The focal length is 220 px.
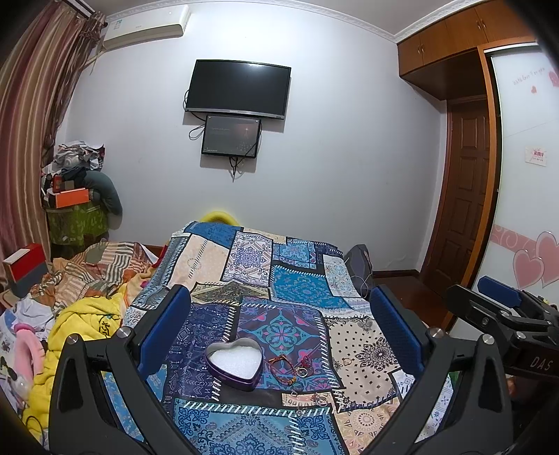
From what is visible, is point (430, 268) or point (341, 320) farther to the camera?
point (430, 268)

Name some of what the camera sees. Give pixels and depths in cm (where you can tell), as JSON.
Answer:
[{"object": "heart-shaped tin", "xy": [233, 364], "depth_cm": 29.2}, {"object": "smaller screen", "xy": [231, 137], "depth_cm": 137.5}, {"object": "dark television", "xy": [239, 89], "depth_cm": 128.7}, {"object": "single ring", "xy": [346, 361]}, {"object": "patchwork bedspread", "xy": [300, 277], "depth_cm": 81.1}]

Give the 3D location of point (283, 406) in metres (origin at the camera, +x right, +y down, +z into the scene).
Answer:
(0.004, 0.278, 0.243)

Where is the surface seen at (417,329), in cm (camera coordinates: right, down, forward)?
(5.6, 4.3, 6.7)

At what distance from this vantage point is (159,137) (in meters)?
1.347

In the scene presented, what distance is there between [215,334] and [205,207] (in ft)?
4.309

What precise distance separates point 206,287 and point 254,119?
119.6 centimetres

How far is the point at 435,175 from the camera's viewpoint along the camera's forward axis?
5.912 ft

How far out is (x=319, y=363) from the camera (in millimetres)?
357

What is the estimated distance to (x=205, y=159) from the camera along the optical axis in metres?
1.461

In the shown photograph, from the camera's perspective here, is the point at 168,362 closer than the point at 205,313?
Yes

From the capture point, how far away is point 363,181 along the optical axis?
5.556 ft

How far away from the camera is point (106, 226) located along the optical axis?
134.8 centimetres

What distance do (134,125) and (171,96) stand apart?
0.372m

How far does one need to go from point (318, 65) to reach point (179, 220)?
1.676m

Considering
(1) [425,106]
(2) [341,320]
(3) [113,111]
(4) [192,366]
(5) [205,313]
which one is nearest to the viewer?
(4) [192,366]

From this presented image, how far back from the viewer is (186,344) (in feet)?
1.088

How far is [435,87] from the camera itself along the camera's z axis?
1365 mm
